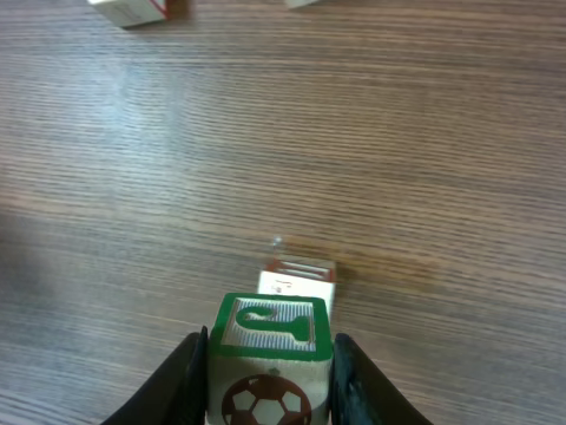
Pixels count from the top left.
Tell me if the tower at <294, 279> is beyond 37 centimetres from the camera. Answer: no
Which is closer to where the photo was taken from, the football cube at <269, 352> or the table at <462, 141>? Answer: the football cube
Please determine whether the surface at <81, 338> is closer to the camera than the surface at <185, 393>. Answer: no
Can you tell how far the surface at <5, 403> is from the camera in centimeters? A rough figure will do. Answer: 25 centimetres
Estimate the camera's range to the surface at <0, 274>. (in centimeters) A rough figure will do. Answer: 24 centimetres
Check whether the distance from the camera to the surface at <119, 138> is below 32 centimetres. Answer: yes
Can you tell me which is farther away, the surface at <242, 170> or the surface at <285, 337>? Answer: the surface at <242, 170>
